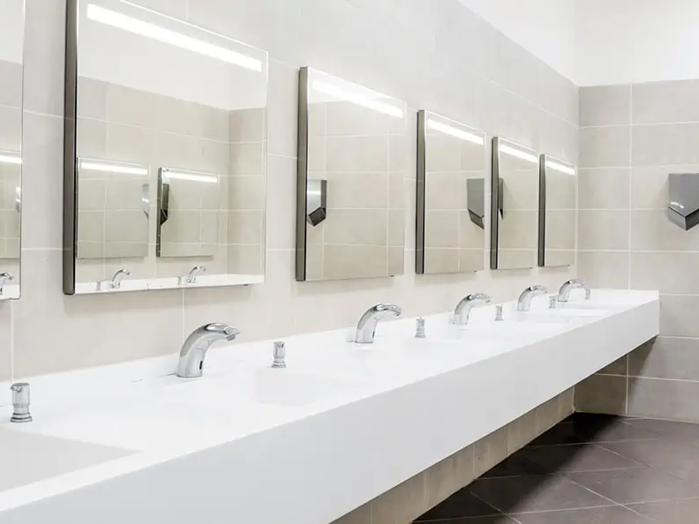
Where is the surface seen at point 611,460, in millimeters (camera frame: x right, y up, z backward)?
(1330, -1012, -4414)

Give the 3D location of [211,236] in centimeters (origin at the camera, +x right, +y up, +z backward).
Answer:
(-38, 7, -235)

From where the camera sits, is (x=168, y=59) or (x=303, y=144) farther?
(x=303, y=144)

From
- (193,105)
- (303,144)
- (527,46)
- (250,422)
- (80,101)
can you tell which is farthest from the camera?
(527,46)

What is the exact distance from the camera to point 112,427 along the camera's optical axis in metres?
1.66

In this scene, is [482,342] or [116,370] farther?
[482,342]

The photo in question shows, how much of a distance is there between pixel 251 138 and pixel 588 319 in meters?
1.93

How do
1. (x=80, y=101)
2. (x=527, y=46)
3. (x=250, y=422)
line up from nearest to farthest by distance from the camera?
(x=250, y=422)
(x=80, y=101)
(x=527, y=46)

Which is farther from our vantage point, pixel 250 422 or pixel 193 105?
pixel 193 105

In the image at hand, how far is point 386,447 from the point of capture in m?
2.02

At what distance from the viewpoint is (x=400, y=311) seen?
9.47 feet

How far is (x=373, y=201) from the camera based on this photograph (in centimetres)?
314

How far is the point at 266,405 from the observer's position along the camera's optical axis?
1.89m

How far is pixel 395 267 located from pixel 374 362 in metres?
0.80

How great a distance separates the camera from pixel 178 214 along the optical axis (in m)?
2.24

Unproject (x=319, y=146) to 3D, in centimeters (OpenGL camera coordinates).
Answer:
(-10, 37, -282)

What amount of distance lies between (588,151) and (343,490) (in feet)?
14.3

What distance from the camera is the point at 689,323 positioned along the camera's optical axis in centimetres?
540

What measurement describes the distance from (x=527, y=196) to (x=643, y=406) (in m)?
1.75

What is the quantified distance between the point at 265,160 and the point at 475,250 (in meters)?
1.76

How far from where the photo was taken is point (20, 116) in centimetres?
174

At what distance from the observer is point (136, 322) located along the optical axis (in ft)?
6.92

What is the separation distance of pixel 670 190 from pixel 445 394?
364 cm
